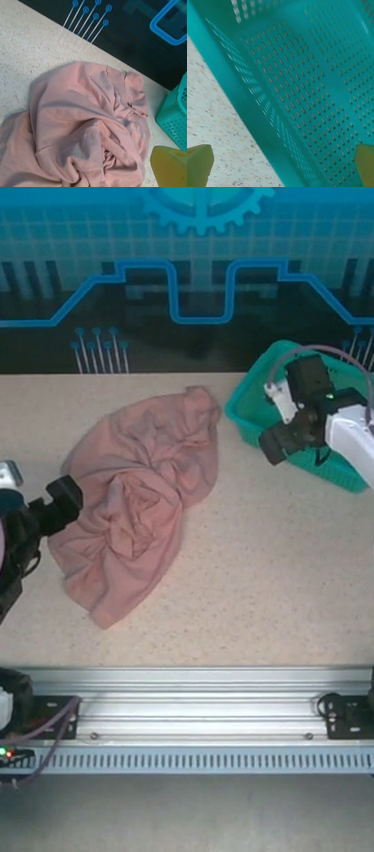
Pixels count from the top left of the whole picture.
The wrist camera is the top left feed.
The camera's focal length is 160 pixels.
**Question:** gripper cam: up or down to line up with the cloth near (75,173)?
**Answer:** Down

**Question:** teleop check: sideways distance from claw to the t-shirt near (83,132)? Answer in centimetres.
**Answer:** Right: 1.7 centimetres

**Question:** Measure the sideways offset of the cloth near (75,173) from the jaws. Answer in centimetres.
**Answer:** Right: 0.3 centimetres

